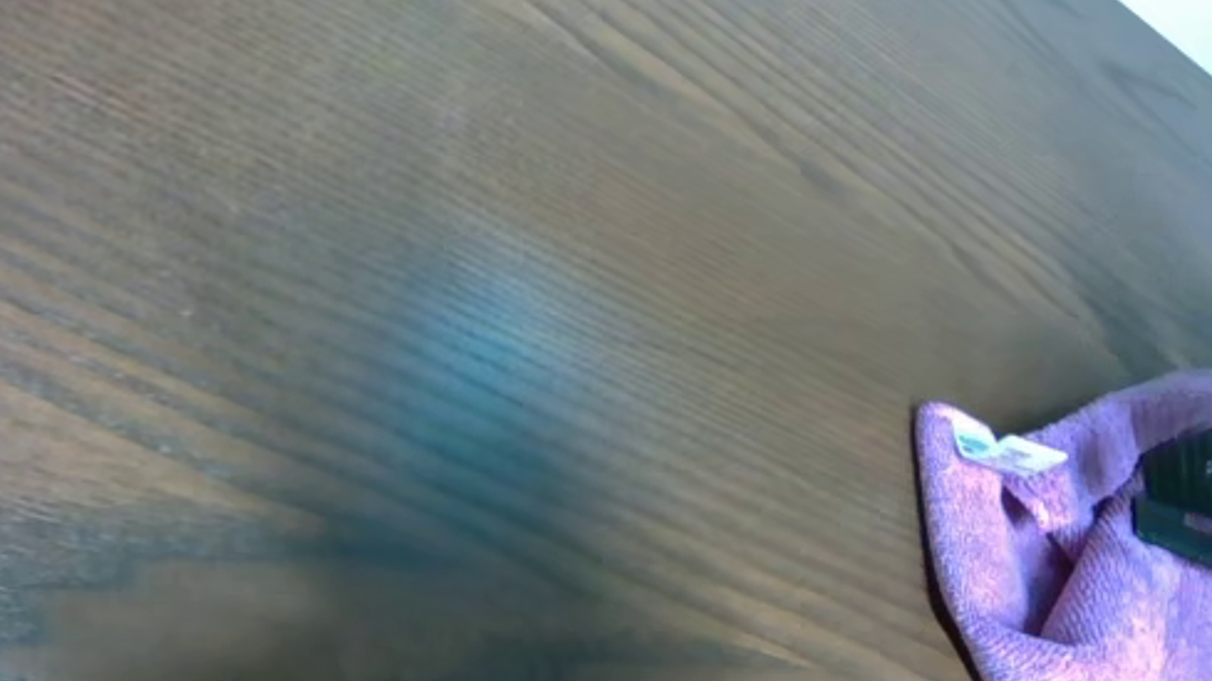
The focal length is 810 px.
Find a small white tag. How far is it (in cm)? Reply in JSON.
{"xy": [1017, 456], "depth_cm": 27.2}
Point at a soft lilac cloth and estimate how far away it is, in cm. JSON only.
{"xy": [1200, 664], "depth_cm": 29.9}
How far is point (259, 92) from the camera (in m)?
0.205
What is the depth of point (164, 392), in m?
0.169
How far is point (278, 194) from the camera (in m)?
0.197
